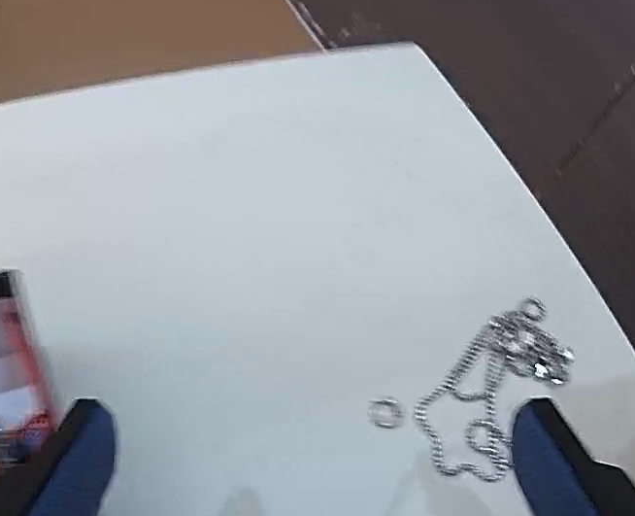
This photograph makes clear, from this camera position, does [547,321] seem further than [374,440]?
Yes

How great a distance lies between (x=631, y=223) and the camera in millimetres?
639

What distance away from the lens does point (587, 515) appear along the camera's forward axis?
77mm

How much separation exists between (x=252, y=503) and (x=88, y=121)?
199 millimetres

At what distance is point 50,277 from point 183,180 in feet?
0.265

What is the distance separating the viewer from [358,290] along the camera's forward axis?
0.275m

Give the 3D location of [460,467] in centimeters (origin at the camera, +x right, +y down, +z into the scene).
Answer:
(6.1, 9.0, 23.9)

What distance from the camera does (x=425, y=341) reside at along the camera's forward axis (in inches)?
10.63

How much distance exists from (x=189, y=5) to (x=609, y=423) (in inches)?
41.12

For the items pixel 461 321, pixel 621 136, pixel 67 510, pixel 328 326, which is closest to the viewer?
pixel 67 510

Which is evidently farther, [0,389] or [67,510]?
[0,389]

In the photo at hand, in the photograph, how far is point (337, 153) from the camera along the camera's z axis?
31.6 centimetres

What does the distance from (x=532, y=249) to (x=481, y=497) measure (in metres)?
0.144

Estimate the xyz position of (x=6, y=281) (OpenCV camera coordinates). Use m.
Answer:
(-0.097, 0.008, 0.169)

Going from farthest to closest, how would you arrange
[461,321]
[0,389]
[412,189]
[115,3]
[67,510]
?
[115,3]
[412,189]
[461,321]
[0,389]
[67,510]

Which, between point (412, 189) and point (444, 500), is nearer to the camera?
point (444, 500)

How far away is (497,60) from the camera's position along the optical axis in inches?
29.58

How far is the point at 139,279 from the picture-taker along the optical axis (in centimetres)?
24.5

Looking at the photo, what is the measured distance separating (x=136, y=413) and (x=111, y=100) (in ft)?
0.547

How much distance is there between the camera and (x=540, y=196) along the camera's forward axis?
29.65 inches

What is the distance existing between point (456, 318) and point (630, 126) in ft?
1.544

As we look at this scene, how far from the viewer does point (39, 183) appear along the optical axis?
25.5 centimetres

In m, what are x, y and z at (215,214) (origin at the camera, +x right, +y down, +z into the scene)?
(-0.047, -0.020, 0.274)
